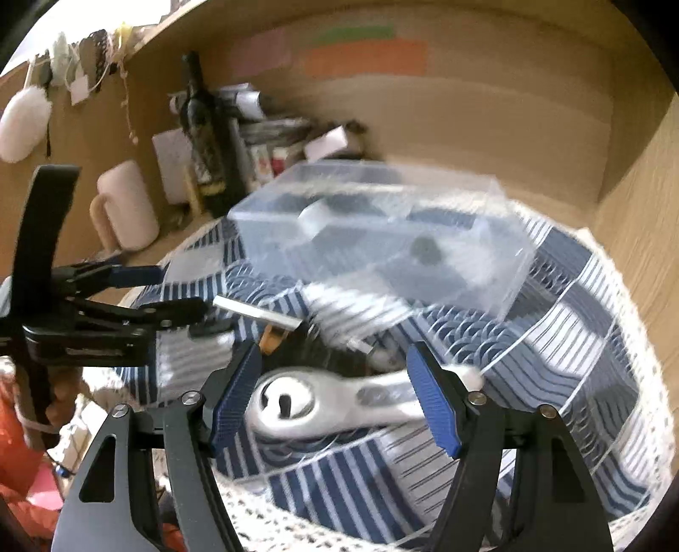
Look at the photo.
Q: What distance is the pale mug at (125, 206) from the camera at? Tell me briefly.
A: Maybe 31.3 cm.
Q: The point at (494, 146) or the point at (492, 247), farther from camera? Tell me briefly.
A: The point at (494, 146) is more distant.
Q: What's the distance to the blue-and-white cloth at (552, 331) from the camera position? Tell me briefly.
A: Estimated at 17.1 cm.
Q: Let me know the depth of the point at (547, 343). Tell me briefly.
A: Depth: 16.5 cm.
